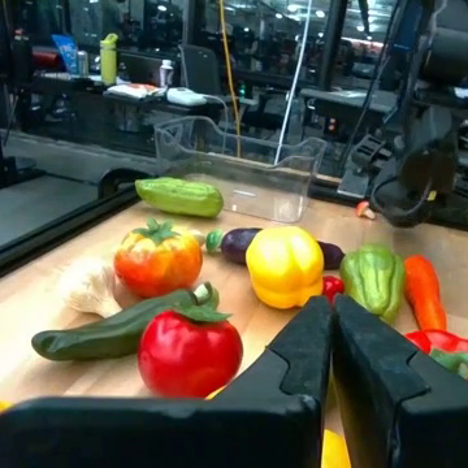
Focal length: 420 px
The red pepper at x=458, y=352, when compared with the yellow pepper at x=284, y=254 in the photo, sits on the right.
Which way the yellow pepper at x=284, y=254 moves to reach the tomato at x=160, y=252, left or right in the image: left.
the depth move for the yellow pepper at x=284, y=254 to reach the red pepper at x=458, y=352, relative to the camera, is closer
The way the yellow pepper at x=284, y=254 must go, vertically in the frame, to land at the red pepper at x=458, y=352 is down.
